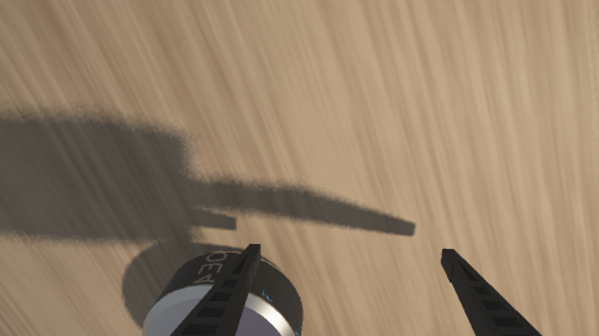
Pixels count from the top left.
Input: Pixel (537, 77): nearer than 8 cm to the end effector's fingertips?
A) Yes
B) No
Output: B) No
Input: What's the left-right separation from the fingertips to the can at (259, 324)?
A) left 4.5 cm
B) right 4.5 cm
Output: A) left 4.5 cm
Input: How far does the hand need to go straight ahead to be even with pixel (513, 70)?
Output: 1.5 cm.
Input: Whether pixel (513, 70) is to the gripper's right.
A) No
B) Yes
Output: B) Yes
